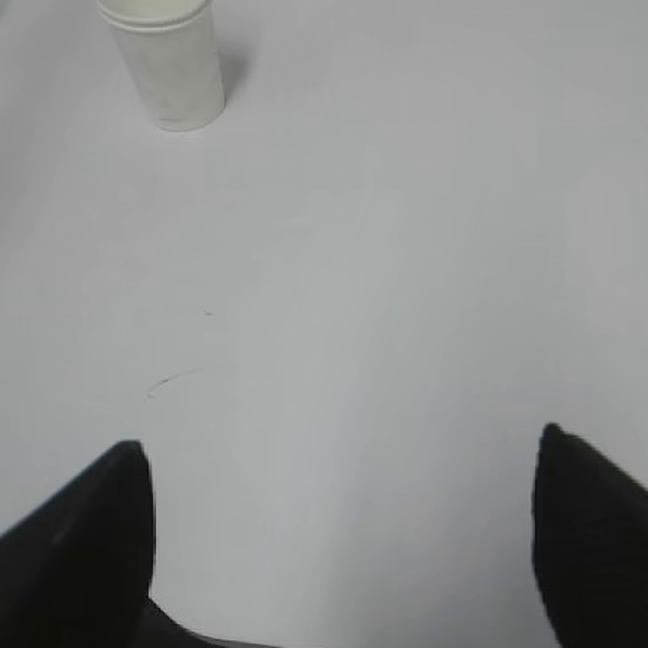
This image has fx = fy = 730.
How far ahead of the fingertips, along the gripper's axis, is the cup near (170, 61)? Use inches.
14.5 inches

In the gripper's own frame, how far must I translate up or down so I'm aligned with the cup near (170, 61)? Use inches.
up by 1.5 inches

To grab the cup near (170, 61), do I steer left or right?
left

